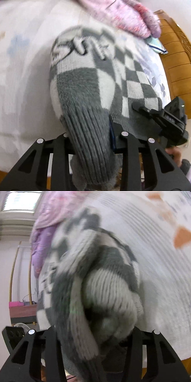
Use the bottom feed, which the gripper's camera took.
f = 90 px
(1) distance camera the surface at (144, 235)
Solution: about 13.4 cm
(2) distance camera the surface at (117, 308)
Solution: about 6.1 cm
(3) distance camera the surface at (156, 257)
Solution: about 12.2 cm
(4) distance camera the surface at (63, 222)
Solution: about 44.7 cm
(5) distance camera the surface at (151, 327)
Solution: about 12.4 cm
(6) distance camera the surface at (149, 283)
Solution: about 13.3 cm
